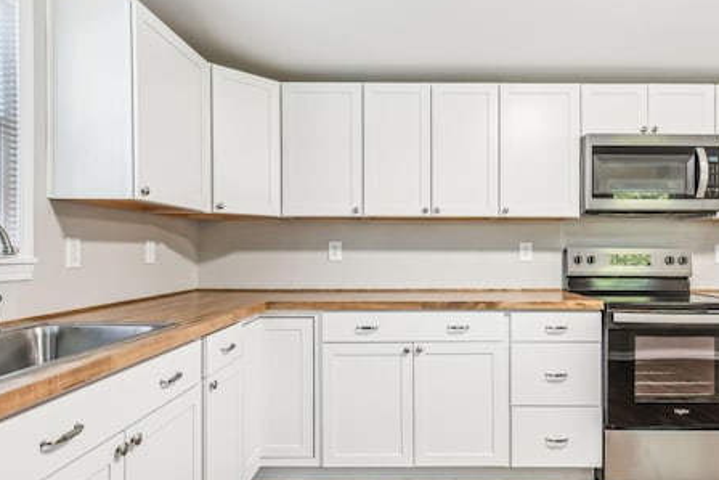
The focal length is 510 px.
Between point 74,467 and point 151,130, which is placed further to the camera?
point 151,130

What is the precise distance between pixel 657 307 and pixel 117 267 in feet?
8.33

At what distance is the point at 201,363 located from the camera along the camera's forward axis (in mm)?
1847

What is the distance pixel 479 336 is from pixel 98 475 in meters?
1.70

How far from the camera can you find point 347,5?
2.22 m

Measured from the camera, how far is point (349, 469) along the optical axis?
2.54 metres

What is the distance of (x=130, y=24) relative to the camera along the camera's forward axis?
1.95 meters

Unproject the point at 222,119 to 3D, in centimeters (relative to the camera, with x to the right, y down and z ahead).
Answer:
(-69, -62, 268)

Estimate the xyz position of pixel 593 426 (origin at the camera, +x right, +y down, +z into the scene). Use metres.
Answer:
(1.15, 0.91, 2.37)

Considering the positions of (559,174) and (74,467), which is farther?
(559,174)

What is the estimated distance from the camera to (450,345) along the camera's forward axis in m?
2.45

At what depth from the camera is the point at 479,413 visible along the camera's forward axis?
2.43m

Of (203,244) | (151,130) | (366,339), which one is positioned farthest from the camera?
(203,244)

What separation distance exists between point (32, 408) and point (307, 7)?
186 centimetres

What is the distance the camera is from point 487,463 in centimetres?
241

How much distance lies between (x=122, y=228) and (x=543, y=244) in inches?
91.0

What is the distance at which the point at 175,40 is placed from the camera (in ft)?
7.47

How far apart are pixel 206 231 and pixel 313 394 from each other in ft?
4.34

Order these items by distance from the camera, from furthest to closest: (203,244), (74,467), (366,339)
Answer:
(203,244)
(366,339)
(74,467)

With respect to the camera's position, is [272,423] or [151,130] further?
[272,423]

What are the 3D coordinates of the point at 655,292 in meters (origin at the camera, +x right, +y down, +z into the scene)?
(1.76, 0.31, 2.84)

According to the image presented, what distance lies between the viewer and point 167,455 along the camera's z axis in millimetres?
1578

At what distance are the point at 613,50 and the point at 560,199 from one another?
802mm
